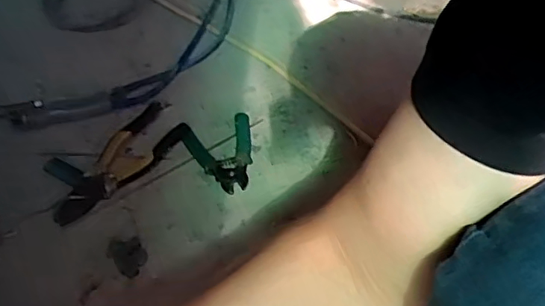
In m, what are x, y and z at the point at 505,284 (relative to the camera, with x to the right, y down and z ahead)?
(0.084, 0.048, 0.208)

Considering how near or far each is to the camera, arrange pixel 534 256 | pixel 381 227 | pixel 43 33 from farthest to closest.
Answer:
pixel 43 33 → pixel 381 227 → pixel 534 256

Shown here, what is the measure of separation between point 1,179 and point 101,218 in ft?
0.412

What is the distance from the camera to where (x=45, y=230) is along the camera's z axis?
2.095ft

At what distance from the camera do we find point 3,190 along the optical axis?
2.167 ft

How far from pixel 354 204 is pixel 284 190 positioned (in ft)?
1.373

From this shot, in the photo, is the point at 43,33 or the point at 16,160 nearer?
the point at 16,160

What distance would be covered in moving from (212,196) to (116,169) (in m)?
0.129

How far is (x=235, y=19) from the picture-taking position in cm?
90.1

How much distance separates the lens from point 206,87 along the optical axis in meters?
0.806

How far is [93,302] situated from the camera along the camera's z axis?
23.71 inches

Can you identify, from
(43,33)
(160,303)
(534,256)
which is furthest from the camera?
(43,33)

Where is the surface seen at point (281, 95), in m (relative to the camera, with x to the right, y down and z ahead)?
(0.013, -0.083, 0.824)

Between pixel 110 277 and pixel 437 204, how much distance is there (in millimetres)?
455

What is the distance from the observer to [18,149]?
710mm

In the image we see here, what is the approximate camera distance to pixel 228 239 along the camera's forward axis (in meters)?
0.661

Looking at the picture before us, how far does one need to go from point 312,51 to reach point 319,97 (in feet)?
0.332

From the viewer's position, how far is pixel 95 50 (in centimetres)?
93.4

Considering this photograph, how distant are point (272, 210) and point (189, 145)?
14.3 centimetres

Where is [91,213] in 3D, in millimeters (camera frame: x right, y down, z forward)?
(-210, 70, 667)

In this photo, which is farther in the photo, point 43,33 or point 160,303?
point 43,33

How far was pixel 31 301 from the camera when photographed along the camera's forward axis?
58.8 centimetres

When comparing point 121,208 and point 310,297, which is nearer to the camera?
point 310,297
